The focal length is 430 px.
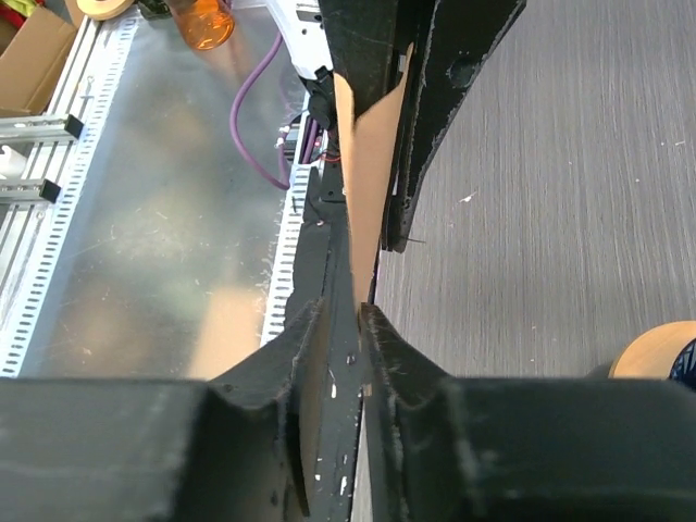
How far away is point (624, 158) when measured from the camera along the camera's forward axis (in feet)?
1.595

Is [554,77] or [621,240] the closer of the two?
[621,240]

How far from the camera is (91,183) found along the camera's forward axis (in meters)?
0.644

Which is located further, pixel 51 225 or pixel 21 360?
pixel 51 225

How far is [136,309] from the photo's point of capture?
21.91 inches

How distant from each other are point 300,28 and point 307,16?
1.3 centimetres

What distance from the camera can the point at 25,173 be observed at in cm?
68.0

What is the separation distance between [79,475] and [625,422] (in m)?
0.041

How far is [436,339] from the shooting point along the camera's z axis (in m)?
0.467

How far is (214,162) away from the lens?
607 mm

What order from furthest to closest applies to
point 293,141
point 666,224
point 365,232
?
1. point 293,141
2. point 666,224
3. point 365,232

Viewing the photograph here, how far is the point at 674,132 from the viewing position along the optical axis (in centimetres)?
48.4

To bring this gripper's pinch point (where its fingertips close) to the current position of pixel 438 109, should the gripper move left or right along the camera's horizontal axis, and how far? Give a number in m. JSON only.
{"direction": "right", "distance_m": 0.029}

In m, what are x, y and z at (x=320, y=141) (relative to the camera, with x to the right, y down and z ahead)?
(-0.040, -0.162, 0.583)

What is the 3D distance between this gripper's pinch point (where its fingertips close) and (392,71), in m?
0.079

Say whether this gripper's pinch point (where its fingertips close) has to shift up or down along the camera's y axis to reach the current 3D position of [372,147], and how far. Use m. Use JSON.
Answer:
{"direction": "up", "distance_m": 0.053}

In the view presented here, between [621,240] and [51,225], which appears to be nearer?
[621,240]

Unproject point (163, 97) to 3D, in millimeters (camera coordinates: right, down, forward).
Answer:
(-295, -259, 670)

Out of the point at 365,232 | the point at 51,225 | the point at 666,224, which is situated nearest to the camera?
the point at 365,232

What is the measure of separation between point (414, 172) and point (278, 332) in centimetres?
39.6

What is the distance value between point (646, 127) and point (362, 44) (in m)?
0.521

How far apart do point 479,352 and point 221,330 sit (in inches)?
11.96

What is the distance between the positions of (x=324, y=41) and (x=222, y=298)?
1.047ft

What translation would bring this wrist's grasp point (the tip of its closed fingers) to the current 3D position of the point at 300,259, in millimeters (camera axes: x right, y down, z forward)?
(-58, -19, 380)

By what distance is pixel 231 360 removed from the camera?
1.664ft

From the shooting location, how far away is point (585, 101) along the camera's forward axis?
1.704 ft

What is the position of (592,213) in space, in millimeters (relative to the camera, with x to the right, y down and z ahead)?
(272, -53, 474)
